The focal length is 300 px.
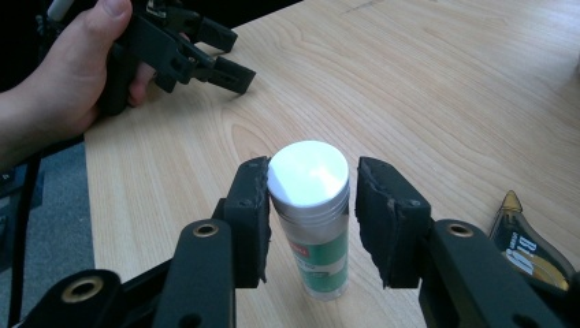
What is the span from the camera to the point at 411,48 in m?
0.288

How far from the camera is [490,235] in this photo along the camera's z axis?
0.523ft

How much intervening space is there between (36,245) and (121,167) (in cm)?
107.5

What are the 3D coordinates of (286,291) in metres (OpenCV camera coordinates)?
(-0.001, 0.070, 0.162)

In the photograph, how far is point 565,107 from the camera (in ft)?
0.695

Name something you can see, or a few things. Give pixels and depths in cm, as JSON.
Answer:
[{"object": "bottle cap", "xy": [308, 172], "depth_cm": 9.0}]

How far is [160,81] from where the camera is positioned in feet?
0.884

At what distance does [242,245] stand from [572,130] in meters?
0.241

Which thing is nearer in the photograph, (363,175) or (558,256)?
(363,175)

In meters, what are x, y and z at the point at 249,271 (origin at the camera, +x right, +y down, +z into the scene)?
(-0.010, 0.028, 0.077)

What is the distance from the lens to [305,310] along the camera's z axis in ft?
0.505

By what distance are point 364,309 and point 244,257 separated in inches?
4.02

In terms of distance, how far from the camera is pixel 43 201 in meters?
1.127

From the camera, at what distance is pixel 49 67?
23.1cm

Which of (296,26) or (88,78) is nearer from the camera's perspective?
(88,78)

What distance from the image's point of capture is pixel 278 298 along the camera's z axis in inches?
6.30

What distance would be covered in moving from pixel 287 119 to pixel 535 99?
0.619ft
